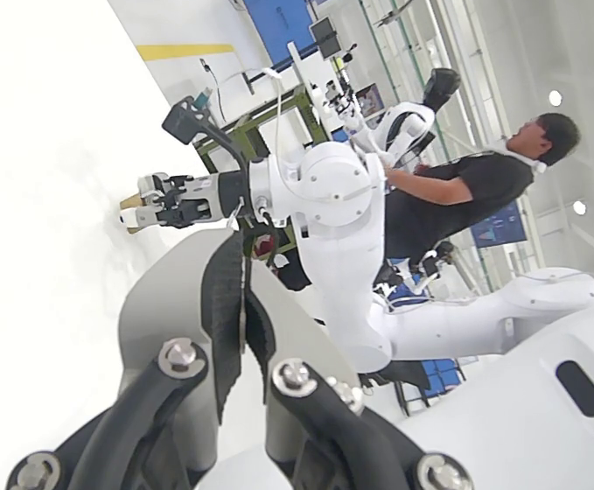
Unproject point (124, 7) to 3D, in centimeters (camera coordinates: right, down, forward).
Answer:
(-104.0, -144.5, 246.6)

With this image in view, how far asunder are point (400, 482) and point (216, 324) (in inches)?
2.15

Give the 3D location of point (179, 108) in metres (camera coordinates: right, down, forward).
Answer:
(-0.121, -0.142, 0.428)

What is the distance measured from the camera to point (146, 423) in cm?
7.3

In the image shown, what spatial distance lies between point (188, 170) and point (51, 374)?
0.517 m

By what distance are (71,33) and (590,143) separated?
6.085m

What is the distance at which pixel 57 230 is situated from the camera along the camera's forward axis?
0.398 m

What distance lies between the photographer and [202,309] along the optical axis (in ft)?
0.321

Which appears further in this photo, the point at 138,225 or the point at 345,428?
the point at 138,225

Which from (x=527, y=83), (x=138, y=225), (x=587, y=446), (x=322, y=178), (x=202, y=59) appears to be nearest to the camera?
(x=587, y=446)

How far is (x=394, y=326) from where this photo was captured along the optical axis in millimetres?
689

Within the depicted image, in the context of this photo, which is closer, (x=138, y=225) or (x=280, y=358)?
(x=280, y=358)

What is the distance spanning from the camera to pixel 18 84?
0.424 metres

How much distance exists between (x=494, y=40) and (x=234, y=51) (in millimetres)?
3269

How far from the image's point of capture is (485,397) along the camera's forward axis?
0.463 metres

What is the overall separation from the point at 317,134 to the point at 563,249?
5.388 meters

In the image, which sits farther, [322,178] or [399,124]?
[399,124]

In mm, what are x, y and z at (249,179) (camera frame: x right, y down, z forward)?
(-54, -73, 472)

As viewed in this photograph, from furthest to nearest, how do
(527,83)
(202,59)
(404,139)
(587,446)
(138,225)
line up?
(527,83) > (202,59) > (404,139) > (138,225) > (587,446)

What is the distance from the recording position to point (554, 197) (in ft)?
19.509

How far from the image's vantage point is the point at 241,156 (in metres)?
0.468

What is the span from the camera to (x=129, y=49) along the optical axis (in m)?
0.734

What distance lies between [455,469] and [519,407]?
0.418 metres
